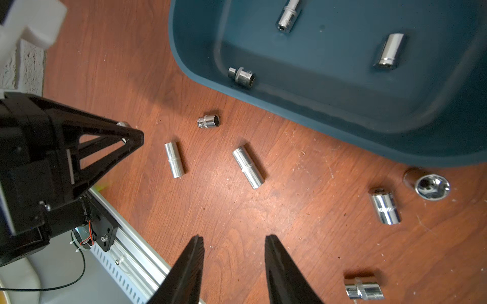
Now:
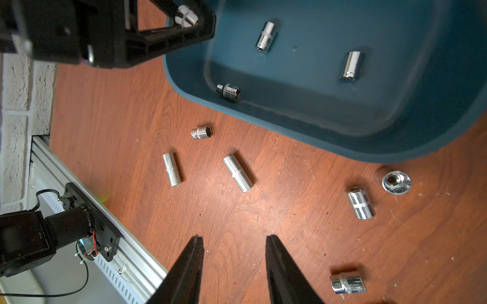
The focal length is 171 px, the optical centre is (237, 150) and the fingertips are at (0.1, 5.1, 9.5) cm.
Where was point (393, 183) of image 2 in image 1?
[427, 187]
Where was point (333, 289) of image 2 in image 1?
[347, 293]
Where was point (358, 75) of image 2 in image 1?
[397, 62]
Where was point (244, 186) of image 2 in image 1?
[254, 182]
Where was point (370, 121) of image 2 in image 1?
[405, 117]
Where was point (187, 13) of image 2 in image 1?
out of view
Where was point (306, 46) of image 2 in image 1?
[335, 27]
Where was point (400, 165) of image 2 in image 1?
[438, 168]
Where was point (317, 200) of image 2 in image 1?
[335, 200]
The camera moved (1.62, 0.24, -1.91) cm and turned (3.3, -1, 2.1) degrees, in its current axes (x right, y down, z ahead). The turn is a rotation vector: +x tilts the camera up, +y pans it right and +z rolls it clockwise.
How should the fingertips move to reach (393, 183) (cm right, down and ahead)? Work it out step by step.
Same point in image 1: (427, 187)
Lens distortion: small
Without the rotation = (427, 187) rotated by (-3.3, 1, -2.1) degrees = (438, 191)
Shift in x = 438 - 393 = 45 px
Pixels from centre = 438 - 237 = 201 px
Depth = (focal length * move right - pixels from centre * move ahead) / shift = (171 * 1.62 - 201 * (-1.91)) / 45 = (277.02 - (-383.91)) / 45 = 660.93 / 45 = 14.7 cm
Right of the camera ~ 13.5 cm
Down from the camera ~ 2.7 cm
From the fingertips = (right, down, depth) - fingertips = (13.5, 2.7, 14.7) - (0.1, 5.1, 9.5) = (13.4, -2.4, 5.2) cm
Between the fingers? no
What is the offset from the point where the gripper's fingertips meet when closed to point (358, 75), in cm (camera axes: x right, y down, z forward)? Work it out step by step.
Same point in image 1: (397, 62)
Lens distortion: small
Without the rotation = (397, 62) rotated by (-3.3, 1, -2.1) degrees = (395, 67)
Shift in x = 395 - 358 = 37 px
Pixels from centre = 395 - 237 = 158 px
Depth = (focal length * move right - pixels from centre * move ahead) / shift = (171 * 1.62 - 158 * (-1.91)) / 37 = (277.02 - (-301.78)) / 37 = 578.8 / 37 = 15.6 cm
Right of the camera ~ 11.1 cm
Down from the camera ~ -6.4 cm
From the fingertips = (right, down, depth) - fingertips = (11.1, -6.4, 15.6) - (0.1, 5.1, 9.5) = (11.0, -11.5, 6.1) cm
Between the fingers? no
